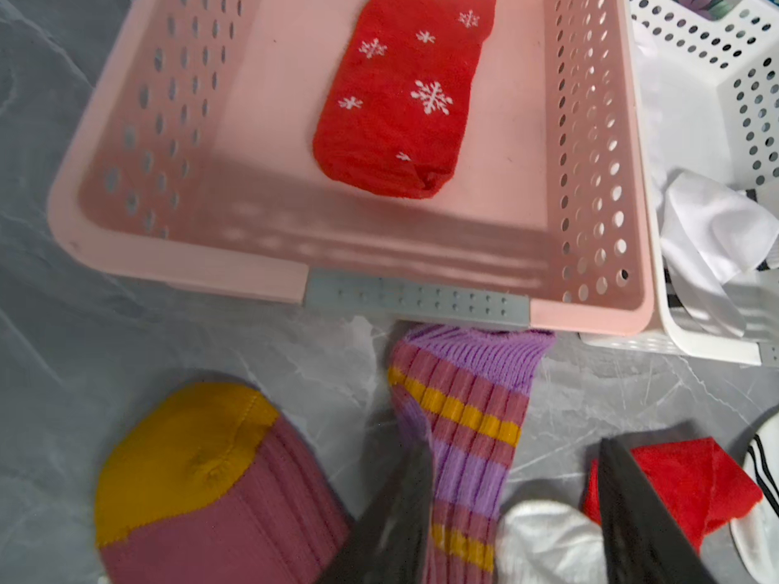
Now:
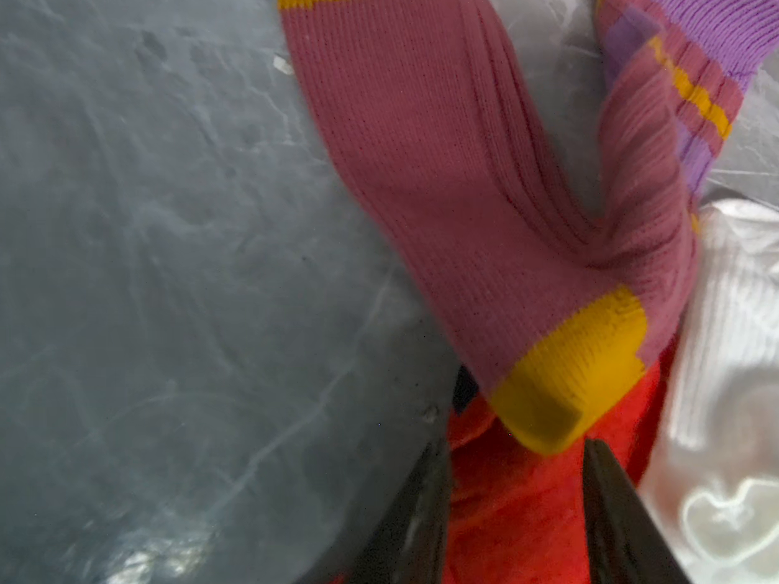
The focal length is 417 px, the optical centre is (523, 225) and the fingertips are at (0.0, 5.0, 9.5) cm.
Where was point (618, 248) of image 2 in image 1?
out of view
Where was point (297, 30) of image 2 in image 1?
[116, 559]
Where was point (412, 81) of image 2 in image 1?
[219, 564]
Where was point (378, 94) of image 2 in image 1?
out of view
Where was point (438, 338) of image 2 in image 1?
out of view
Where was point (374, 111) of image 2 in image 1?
out of view
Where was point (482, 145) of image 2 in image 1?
[292, 581]
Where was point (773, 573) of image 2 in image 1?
out of view
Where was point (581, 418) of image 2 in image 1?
out of view
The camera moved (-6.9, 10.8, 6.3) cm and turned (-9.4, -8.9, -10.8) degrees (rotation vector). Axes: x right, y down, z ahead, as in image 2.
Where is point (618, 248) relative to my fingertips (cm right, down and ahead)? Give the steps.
In image 1: out of view, so can't triangulate
Depth by eye ≈ 10.3 cm
Right of the camera = (x - centre x) · depth / focal length = (618 - 523) · 10.3 / 417 = 2.3 cm
Down from the camera = (y - centre y) · depth / focal length = (248 - 225) · 10.3 / 417 = 0.6 cm
Offset = (right, down, depth) - fingertips = (2.3, 0.6, 10.3) - (0.0, 5.0, 9.5) = (2.3, -4.4, 0.8) cm
Would the fingertips close on that exact spot? no
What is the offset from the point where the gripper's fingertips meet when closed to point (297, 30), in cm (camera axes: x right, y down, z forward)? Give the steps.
In image 1: (116, 559)
Lens distortion: small, but non-square pixels can throw off triangulation
Depth by eye ≈ 11.6 cm
Right of the camera ≈ -6.3 cm
Down from the camera ≈ -5.1 cm
Offset = (right, down, depth) - fingertips = (-6.3, -5.1, 11.6) - (0.0, 5.0, 9.5) = (-6.3, -10.1, 2.1) cm
Would the fingertips close on that exact spot? no
